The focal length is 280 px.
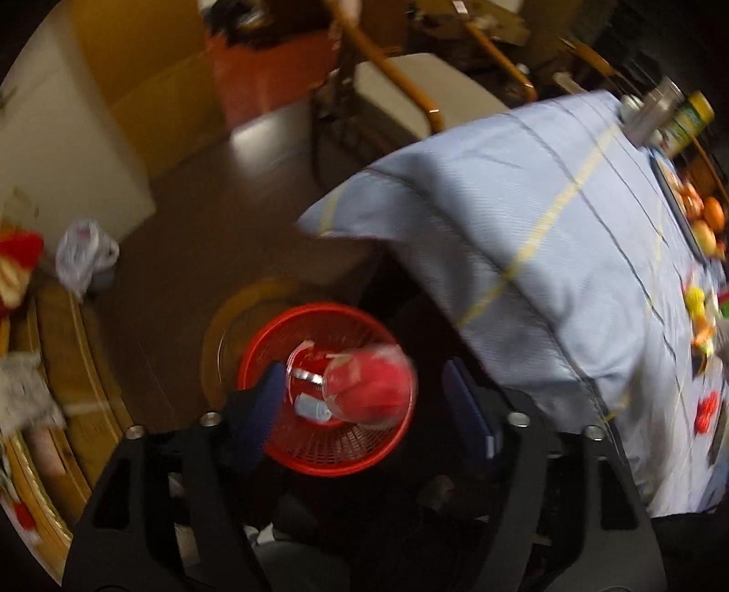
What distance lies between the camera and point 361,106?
630 mm

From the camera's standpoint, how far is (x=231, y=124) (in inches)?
52.10

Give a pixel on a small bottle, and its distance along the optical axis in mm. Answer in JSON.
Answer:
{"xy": [312, 409], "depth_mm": 372}

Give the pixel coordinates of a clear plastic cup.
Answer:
(372, 387)

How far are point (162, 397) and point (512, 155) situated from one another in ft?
3.60

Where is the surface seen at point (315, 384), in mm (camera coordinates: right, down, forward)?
(-71, 134, 388)

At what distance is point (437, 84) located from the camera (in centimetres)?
64.8

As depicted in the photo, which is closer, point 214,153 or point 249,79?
point 214,153

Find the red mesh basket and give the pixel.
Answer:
(319, 449)

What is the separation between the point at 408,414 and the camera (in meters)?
0.31

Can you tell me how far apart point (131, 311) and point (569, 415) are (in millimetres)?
1239

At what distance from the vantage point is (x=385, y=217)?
220 mm

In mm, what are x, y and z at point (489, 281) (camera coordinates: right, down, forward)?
(84, -7, 177)

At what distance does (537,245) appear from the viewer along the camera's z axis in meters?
0.16

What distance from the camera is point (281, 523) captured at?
0.33m

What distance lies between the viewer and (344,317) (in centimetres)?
35.0

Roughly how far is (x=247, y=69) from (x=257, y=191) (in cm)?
143.2

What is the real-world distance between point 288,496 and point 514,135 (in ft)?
1.95

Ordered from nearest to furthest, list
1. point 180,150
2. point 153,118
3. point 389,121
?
1. point 389,121
2. point 153,118
3. point 180,150

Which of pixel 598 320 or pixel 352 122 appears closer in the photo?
pixel 598 320
